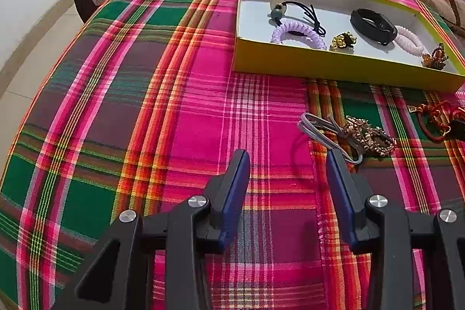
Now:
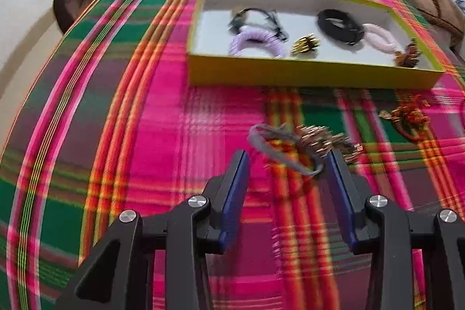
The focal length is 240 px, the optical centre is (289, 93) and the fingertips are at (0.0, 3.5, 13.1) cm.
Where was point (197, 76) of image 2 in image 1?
[241, 62]
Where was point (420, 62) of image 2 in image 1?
[446, 66]
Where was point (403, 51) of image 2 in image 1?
[431, 54]
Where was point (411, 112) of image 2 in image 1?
[439, 112]
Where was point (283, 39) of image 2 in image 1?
[322, 33]
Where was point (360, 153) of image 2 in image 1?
[394, 147]
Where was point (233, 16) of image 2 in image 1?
[272, 7]
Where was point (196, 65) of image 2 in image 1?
[241, 51]
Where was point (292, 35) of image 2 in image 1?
[329, 31]
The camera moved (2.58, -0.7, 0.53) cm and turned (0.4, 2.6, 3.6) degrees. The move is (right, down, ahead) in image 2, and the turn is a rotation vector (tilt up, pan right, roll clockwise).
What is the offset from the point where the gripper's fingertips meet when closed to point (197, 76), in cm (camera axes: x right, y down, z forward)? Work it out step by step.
Same point in image 1: (241, 62)
Lens distortion: too large to triangulate
Depth ≈ 18.1 cm
Right of the camera ≈ -7.4 cm
Down from the camera ≈ -1.3 cm
From the fingertips = (right, down, depth) - fingertips = (-7.4, -1.3, 18.1) - (0.0, 3.5, 13.1) = (-7.4, -4.8, 5.0) cm
Between the fingers? no
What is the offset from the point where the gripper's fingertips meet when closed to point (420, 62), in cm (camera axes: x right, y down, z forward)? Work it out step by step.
Same point in image 1: (446, 66)
Lens distortion: too large to triangulate
Depth ≈ 28.6 cm
Right of the camera ≈ 17.5 cm
Down from the camera ≈ -4.1 cm
From the fingertips = (right, down, depth) - fingertips = (17.5, -4.1, 28.6) - (0.0, 3.5, 13.1) = (17.5, -7.6, 15.5) cm
Between the fingers? no
